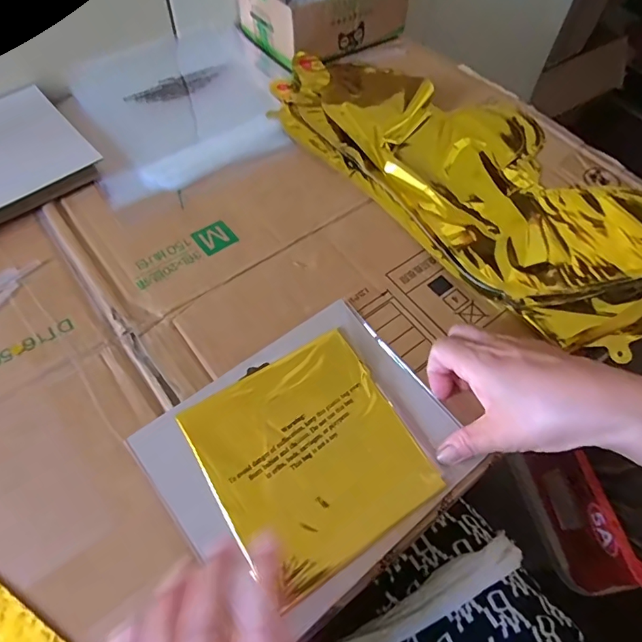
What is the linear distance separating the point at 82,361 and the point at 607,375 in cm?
36.4

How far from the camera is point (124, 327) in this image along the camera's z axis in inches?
15.03

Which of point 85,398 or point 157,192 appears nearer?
point 85,398

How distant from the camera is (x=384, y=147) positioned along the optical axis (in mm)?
490

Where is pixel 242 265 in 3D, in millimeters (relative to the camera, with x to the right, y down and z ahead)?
(-69, -49, 416)

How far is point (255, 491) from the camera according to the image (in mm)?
312

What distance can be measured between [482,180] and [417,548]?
15.80 inches

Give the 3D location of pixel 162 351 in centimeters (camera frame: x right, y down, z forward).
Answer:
(-12.5, 2.4, 37.2)

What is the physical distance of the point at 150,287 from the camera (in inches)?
15.89

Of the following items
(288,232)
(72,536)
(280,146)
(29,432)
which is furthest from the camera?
(280,146)

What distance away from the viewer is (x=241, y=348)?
37.3 cm

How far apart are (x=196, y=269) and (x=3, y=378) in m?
0.168

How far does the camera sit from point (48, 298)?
0.396 m

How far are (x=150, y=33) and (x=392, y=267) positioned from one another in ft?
1.489

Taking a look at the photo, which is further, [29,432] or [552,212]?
[552,212]

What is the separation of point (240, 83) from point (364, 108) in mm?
164

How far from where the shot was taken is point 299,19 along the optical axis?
556 millimetres

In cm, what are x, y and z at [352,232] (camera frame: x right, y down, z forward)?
(2.9, -8.3, 44.3)

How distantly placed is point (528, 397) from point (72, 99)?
1.875 feet

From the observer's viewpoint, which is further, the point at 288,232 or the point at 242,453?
the point at 288,232

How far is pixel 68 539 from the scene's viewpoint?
0.300 m

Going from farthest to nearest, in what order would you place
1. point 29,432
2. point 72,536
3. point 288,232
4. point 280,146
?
1. point 280,146
2. point 288,232
3. point 29,432
4. point 72,536

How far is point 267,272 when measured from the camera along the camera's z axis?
41.3cm
